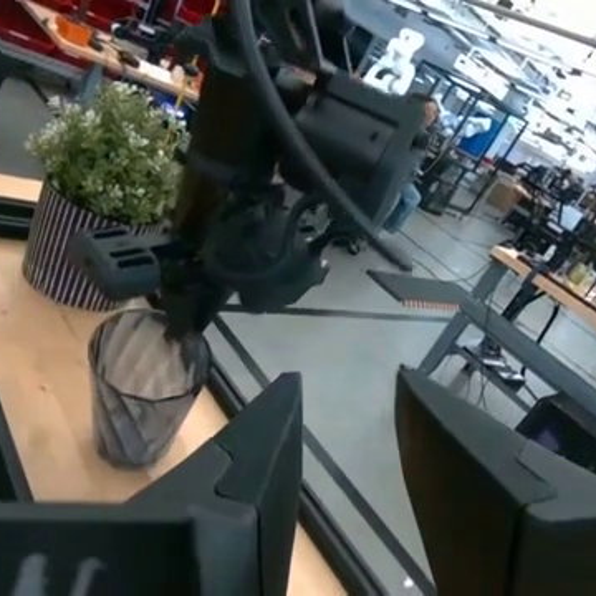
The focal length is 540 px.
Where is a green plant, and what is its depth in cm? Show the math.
Pixel: (101, 189)
Edge pixels: (82, 205), (145, 93)
Apparent size = √((145 - 82)² + (205 - 93)²) = 129 px
True size ≈ 13.6 cm
Distance = focal length × true size / apparent size = 540 × 13.6 / 129 = 56.9 cm
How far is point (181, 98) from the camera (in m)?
2.669
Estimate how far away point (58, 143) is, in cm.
52.5
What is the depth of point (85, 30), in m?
2.498
